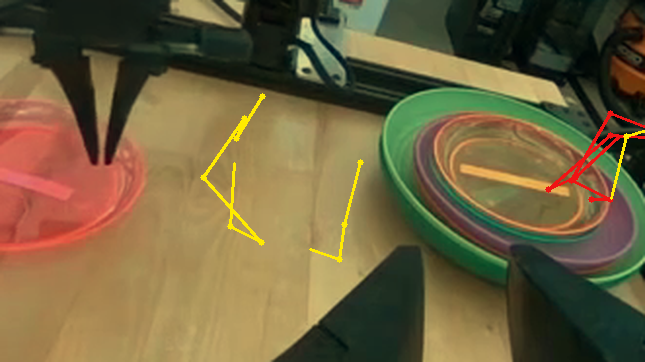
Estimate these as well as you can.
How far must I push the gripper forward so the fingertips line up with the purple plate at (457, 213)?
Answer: 13.1 inches
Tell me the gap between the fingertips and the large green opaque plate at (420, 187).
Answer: 15.0 inches
